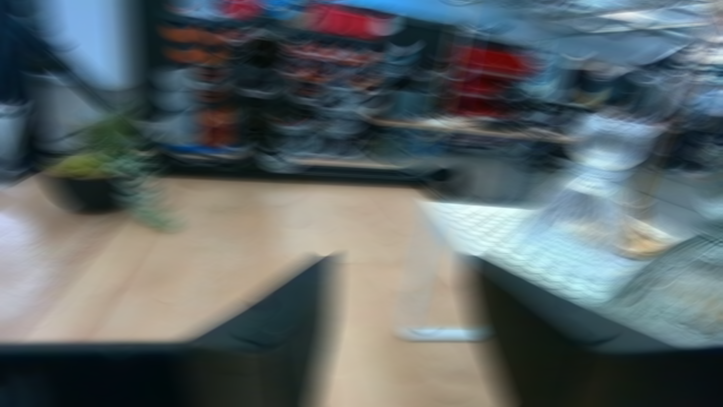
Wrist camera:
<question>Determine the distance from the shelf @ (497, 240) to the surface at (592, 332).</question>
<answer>about 0.20 m</answer>
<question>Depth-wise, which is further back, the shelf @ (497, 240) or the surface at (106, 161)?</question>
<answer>the surface at (106, 161)</answer>
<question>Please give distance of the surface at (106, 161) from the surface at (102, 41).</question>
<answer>about 4.75 m</answer>
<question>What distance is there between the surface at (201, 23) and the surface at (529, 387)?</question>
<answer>about 2.80 m</answer>
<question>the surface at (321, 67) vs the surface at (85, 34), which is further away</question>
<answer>the surface at (85, 34)</answer>
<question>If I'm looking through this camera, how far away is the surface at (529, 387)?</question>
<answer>about 0.07 m</answer>
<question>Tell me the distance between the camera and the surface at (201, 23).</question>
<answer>about 2.36 m</answer>
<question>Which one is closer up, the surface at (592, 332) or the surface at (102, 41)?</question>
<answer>the surface at (592, 332)</answer>
